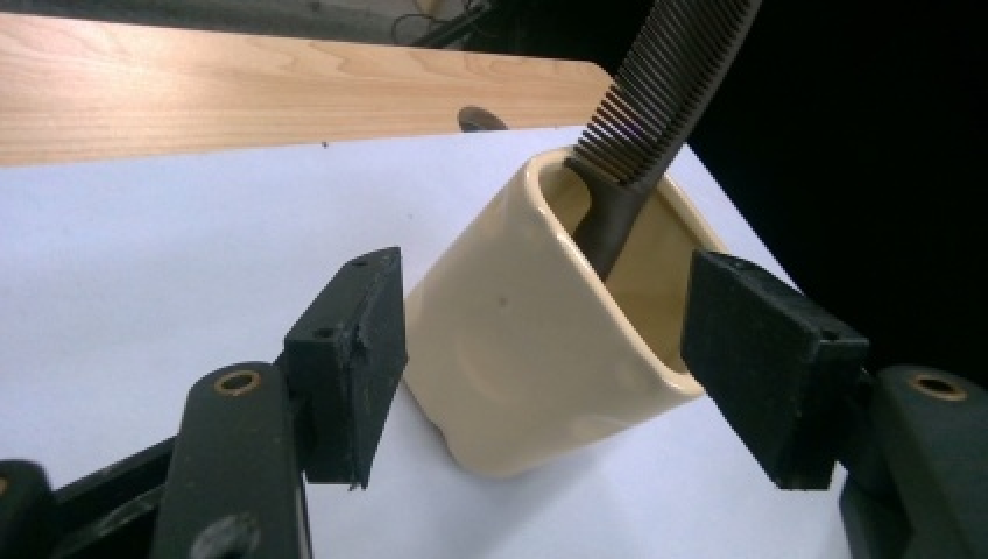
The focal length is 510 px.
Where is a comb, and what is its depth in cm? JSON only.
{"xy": [653, 105], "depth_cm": 15.9}
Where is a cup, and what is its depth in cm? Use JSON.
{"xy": [548, 338], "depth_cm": 14.8}
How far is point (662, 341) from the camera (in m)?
0.20
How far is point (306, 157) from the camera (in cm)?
24.9
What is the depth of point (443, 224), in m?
0.28
